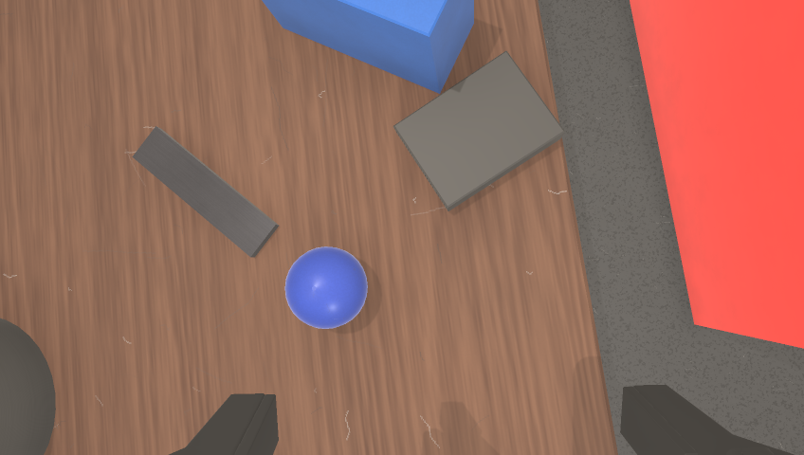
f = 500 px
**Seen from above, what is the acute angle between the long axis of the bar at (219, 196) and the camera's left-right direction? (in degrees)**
38

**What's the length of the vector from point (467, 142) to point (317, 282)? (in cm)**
10.0

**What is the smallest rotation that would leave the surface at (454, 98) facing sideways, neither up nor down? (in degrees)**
90

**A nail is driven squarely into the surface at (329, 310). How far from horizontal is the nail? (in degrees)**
53

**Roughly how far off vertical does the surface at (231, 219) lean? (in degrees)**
90

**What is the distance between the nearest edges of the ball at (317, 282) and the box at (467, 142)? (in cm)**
5.1

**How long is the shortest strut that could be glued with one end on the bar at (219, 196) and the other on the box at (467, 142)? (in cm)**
8.1

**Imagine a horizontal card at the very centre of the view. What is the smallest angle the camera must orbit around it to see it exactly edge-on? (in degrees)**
80

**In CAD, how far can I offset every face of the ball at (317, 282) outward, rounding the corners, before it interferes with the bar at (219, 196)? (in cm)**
2.9

